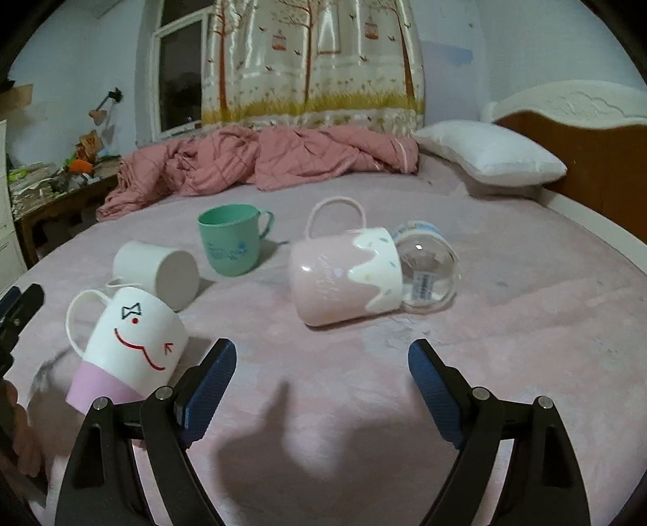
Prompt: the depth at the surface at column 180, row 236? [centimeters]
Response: About 51.2 cm.

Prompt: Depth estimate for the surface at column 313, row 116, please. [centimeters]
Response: About 113.7 cm.

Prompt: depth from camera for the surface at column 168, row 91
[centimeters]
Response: About 122.4 cm.

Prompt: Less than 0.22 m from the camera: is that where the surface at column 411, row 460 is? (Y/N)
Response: Y.

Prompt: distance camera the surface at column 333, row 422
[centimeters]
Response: About 13.3 cm.

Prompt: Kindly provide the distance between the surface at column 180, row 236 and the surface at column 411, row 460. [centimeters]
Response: About 58.6 cm.

